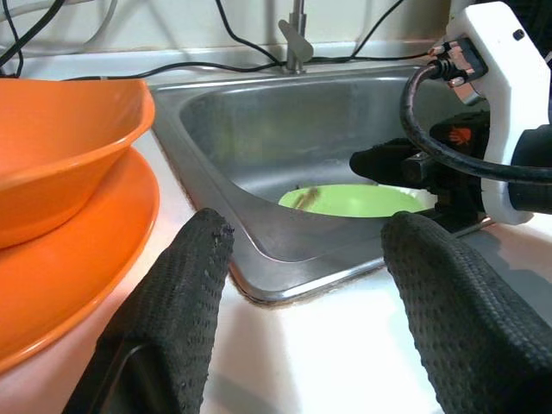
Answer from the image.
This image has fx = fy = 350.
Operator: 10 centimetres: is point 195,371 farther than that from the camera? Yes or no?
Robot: No
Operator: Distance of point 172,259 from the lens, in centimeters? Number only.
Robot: 7.4
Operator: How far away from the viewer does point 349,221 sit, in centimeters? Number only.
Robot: 23.0
